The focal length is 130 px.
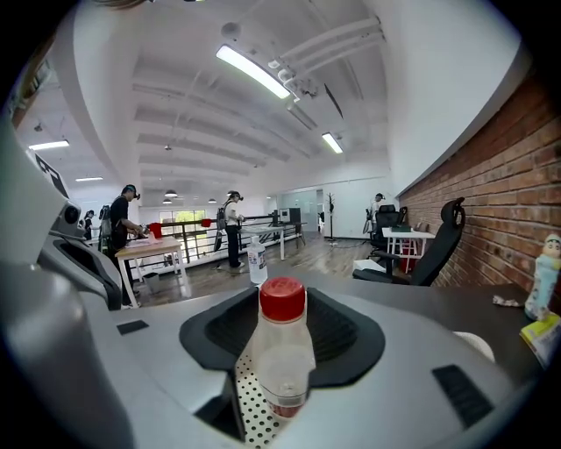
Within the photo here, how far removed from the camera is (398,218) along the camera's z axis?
2290mm

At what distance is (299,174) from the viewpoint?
5517 mm

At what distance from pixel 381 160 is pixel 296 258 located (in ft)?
13.481

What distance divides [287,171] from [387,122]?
4.268 m

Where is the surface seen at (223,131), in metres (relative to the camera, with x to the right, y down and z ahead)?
(-1.745, -2.754, 3.280)

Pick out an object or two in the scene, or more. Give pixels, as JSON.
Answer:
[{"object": "ungripped bottle", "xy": [283, 358]}]

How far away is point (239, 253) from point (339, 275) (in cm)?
273.5

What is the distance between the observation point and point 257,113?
2585mm

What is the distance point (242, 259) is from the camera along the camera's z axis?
327.6cm

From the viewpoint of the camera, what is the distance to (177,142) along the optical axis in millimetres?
3146

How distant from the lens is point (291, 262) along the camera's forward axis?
2.835m

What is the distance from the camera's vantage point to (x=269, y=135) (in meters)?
3.515

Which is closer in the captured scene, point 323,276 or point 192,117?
point 323,276

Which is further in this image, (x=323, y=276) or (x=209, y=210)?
(x=209, y=210)

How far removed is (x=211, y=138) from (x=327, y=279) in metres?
4.861

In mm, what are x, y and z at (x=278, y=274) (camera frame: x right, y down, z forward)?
(-20, 239, 592)

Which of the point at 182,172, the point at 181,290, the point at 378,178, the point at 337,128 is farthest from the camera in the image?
the point at 182,172

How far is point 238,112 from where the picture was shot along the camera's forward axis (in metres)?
2.452
